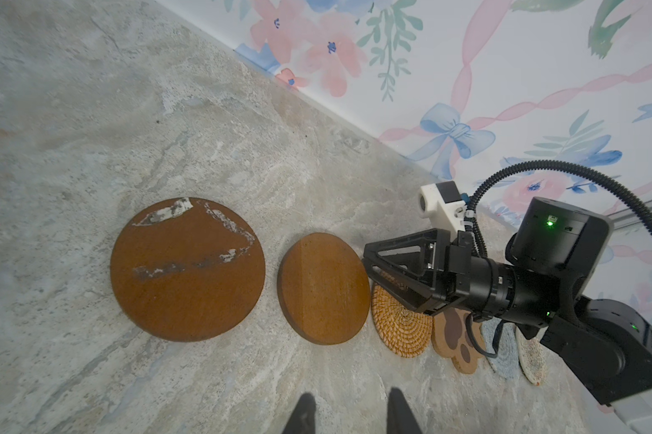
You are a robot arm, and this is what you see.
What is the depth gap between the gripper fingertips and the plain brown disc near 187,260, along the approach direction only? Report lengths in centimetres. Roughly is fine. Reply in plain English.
The approach depth from the fingertips to the plain brown disc near 187,260 is about 13 centimetres.
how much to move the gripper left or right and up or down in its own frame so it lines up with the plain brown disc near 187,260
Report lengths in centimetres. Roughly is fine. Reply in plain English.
In the gripper's frame, pointing the fingers straight at the plain brown disc near 187,260 calls for a shift of 12 centimetres to the left and 2 centimetres down.
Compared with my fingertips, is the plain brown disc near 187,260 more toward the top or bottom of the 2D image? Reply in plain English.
The plain brown disc near 187,260 is nearer the top of the 2D image than the fingertips.
